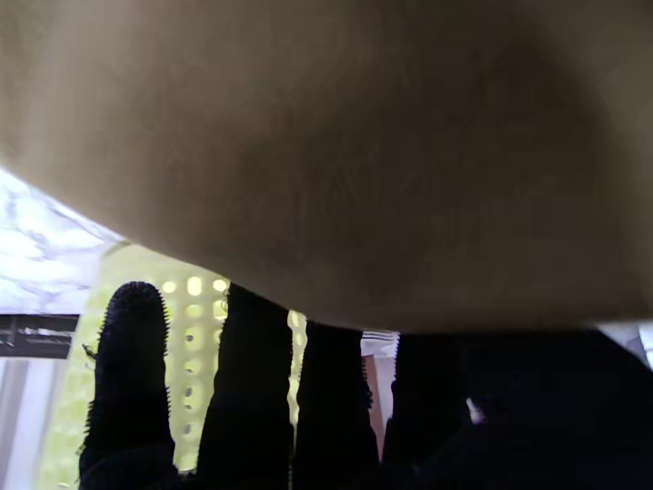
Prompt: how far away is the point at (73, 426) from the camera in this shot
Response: About 8.4 in.

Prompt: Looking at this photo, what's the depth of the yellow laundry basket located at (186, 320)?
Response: About 9.3 in.

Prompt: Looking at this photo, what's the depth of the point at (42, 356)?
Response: About 16.5 in.

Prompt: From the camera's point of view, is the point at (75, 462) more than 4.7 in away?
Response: Yes.

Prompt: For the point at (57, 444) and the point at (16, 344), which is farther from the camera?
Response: The point at (16, 344).

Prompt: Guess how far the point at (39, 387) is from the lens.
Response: About 16.2 in.

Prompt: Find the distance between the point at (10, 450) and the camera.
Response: About 14.8 in.

